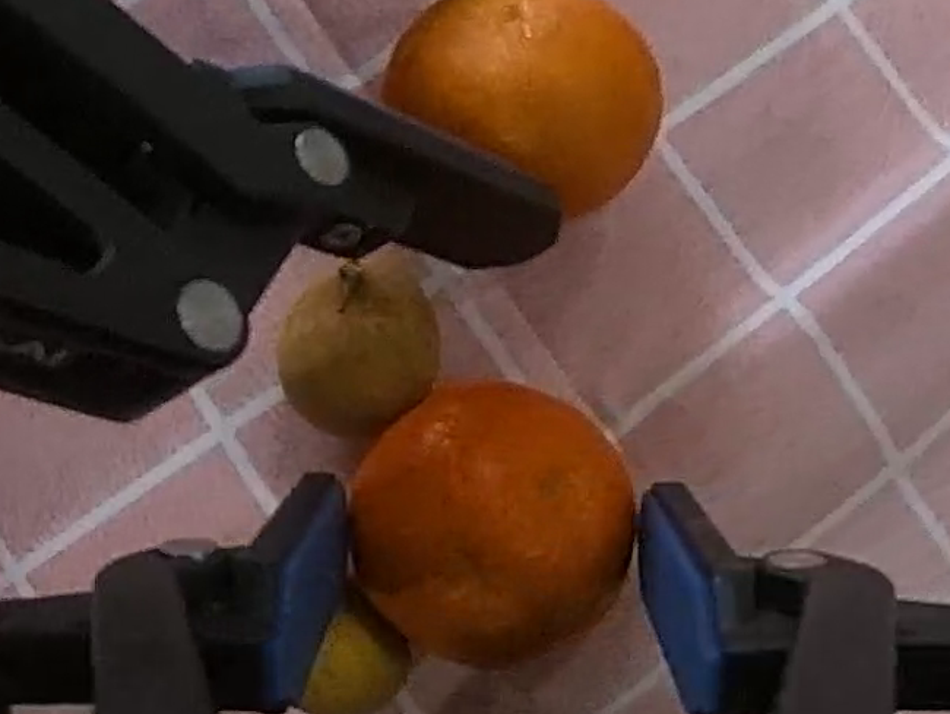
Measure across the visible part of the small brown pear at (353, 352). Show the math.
Actual size ≈ 2.8 cm
Opposite edges: (279, 385), (436, 317)
Size in pixels = sqrt((436 - 279)^2 + (385 - 317)^2) = 171 px
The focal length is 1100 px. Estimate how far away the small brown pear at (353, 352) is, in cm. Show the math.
Depth = focal length * actual size / size in pixels = 1100 * 2.8 / 171 = 18.0 cm
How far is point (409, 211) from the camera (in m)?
0.14
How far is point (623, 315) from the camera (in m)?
0.19
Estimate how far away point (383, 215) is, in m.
0.13
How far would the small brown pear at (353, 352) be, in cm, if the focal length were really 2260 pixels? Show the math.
Depth = focal length * actual size / size in pixels = 2260 * 2.8 / 171 = 37.0 cm
